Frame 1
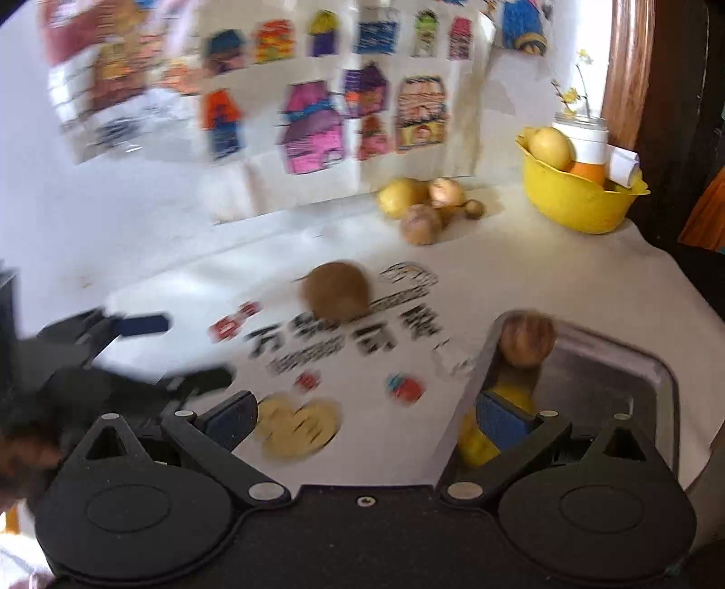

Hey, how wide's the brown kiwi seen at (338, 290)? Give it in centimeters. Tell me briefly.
About 6.2 cm across.
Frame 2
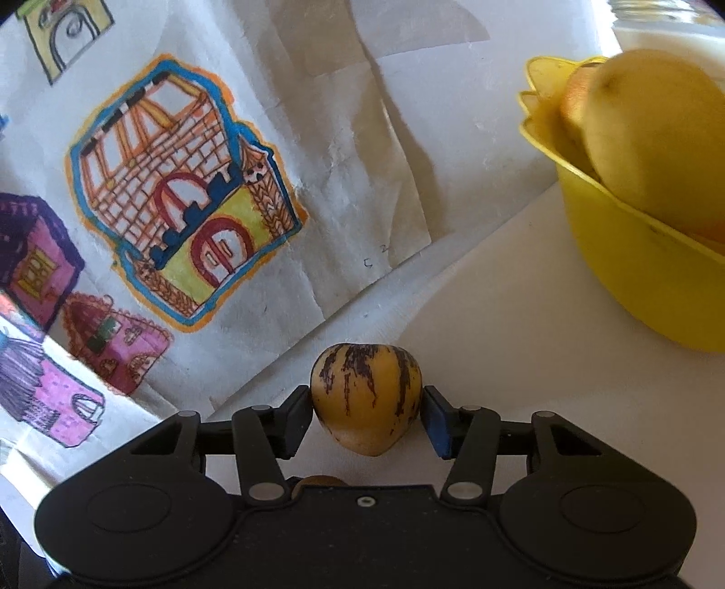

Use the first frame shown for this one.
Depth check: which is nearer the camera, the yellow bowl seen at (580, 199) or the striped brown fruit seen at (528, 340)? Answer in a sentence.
The nearer one is the striped brown fruit.
